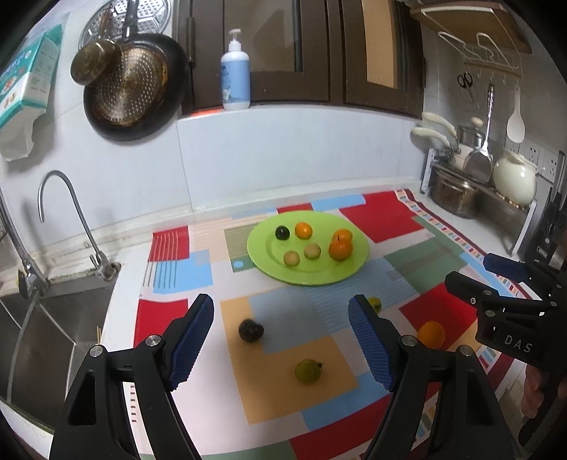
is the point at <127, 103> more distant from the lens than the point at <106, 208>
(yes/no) No.
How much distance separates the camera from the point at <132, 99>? 25.1 centimeters.
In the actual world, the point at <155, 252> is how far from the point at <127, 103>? 29.5 centimeters.
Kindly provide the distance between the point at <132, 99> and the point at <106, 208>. 25.2 centimeters.
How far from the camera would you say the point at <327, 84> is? 43.9 centimeters.
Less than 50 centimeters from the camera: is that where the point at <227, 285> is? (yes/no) Yes.
